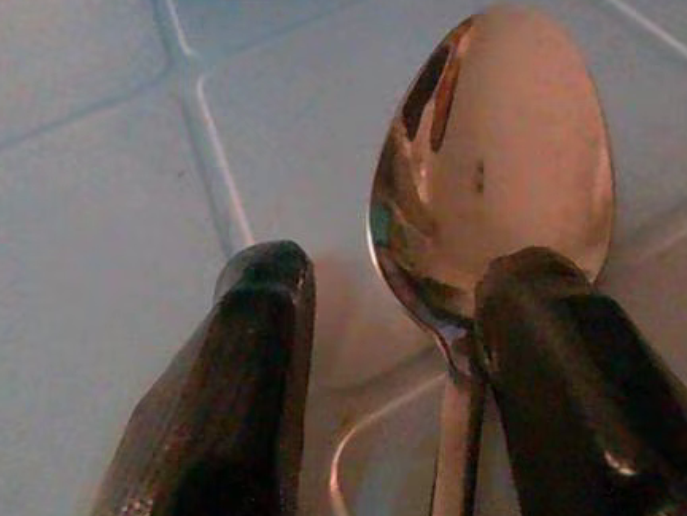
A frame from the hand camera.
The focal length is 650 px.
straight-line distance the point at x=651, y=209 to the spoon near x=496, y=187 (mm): 28
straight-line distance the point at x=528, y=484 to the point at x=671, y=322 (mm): 37
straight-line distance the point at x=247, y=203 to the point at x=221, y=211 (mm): 5
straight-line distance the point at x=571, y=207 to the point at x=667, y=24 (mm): 63
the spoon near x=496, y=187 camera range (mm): 111
